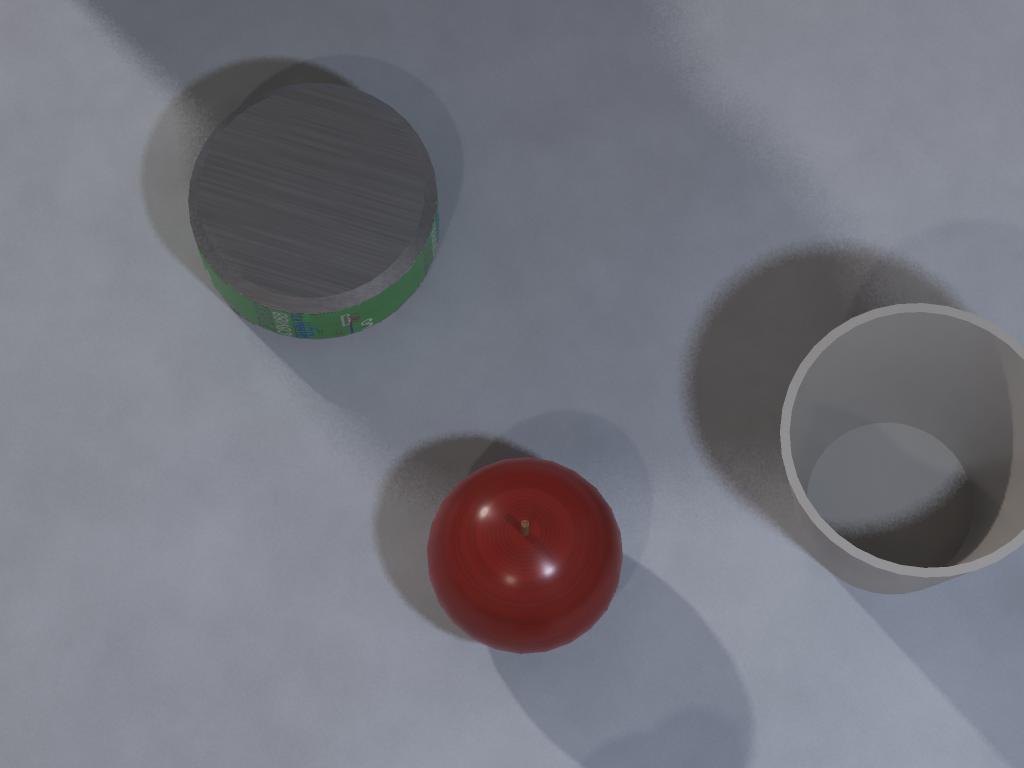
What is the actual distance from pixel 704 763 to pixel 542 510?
4.17 inches

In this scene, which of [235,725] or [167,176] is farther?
[167,176]

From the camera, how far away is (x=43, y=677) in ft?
2.764

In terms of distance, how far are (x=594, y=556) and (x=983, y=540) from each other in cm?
13.0

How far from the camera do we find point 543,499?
2.630 feet

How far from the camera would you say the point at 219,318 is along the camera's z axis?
0.882 meters

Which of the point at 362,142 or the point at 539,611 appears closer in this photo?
the point at 539,611

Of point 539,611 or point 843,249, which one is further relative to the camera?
point 843,249

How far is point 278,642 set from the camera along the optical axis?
84.6 centimetres

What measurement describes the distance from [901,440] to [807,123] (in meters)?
0.123

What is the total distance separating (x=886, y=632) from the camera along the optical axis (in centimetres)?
84.6

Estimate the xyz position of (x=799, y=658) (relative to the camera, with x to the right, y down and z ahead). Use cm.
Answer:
(9.6, 9.2, 84.4)

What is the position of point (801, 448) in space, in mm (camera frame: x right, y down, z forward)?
(95, 21, 825)

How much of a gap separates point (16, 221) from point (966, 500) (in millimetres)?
345

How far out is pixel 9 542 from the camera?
857 millimetres

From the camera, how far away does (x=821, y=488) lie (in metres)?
0.858

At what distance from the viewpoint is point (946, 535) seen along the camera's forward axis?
33.57 inches
